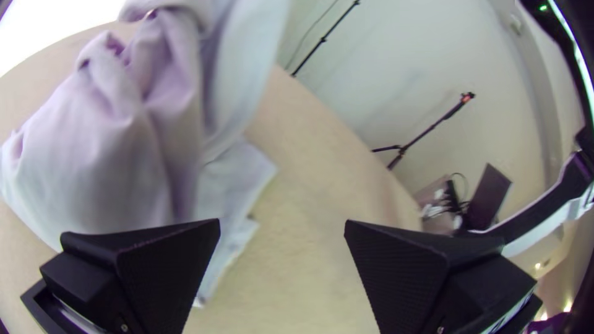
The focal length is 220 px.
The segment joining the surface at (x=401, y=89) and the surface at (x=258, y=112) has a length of 1.53 metres.
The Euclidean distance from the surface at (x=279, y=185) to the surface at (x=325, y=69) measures 1.53 metres.
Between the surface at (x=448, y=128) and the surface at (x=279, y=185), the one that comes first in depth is the surface at (x=279, y=185).
